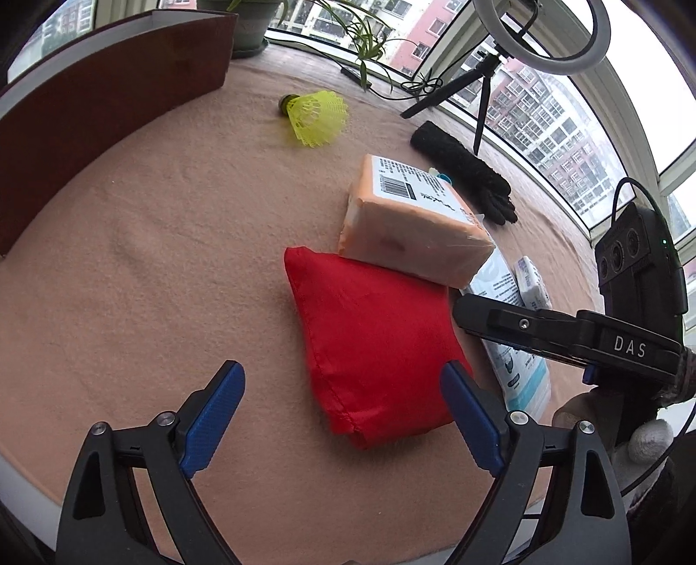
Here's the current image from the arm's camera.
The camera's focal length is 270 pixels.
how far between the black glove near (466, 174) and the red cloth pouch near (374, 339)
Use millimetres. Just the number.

271

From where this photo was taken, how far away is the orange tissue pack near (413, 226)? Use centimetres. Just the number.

13.6

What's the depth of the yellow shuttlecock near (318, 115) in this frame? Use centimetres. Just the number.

21.7

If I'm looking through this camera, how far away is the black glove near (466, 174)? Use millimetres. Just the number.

291

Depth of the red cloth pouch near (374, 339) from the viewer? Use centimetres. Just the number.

13.4

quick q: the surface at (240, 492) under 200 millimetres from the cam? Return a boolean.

True

